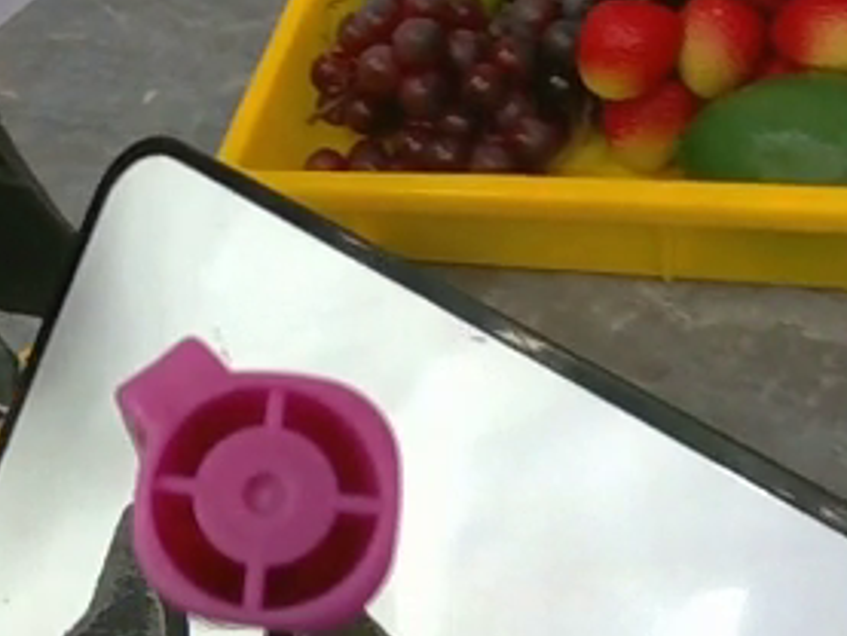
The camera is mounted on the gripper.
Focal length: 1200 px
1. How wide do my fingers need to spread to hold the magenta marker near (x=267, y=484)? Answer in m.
I'd estimate 0.018 m.
